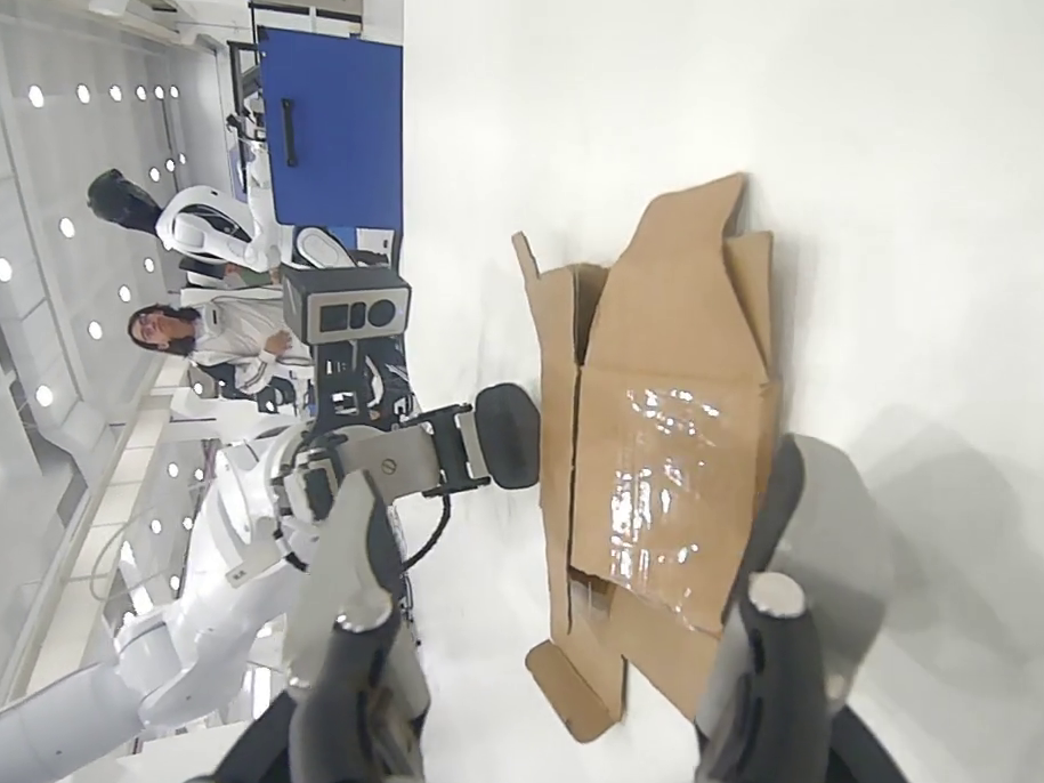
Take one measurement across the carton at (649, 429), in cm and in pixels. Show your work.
True size ≈ 16.4 cm
Endpoints: (643, 214), (658, 688)
Size in pixels = √((658 − 643)² + (688 − 214)²) = 474 px
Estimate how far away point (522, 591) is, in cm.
33.6
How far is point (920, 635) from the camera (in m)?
0.115
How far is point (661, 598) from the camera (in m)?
0.177
